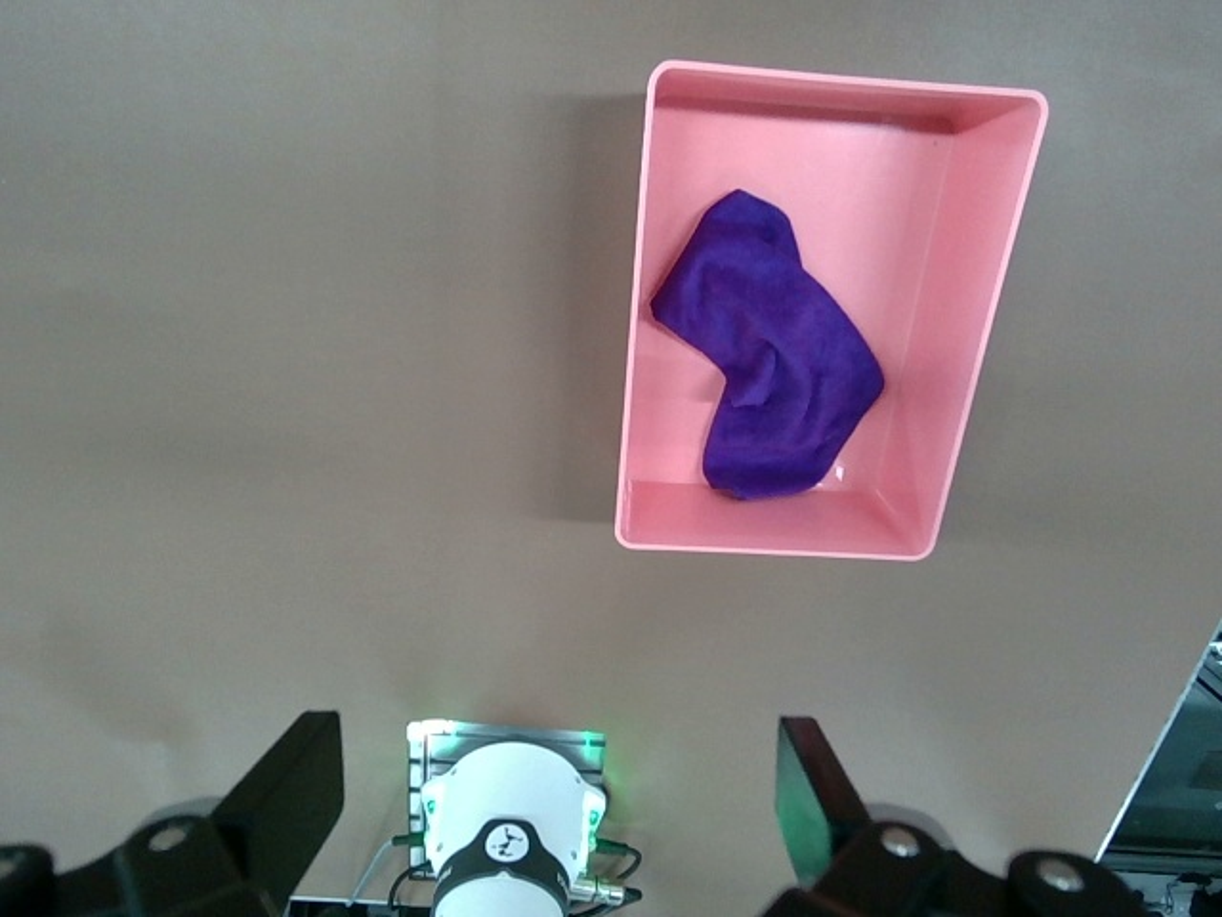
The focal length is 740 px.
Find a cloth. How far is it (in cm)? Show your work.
Pixel: (770, 363)
Opposite edges: (683, 248), (825, 473)
Apparent size = sqrt((825 - 683)**2 + (473 - 248)**2) = 266 px
Physical size ~ 22.0 cm
Distance from the camera = focal length * physical size / apparent size = 740 * 22.0 / 266 = 61.2 cm
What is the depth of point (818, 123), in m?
0.523
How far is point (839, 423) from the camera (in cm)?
59.9
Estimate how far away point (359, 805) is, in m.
0.775
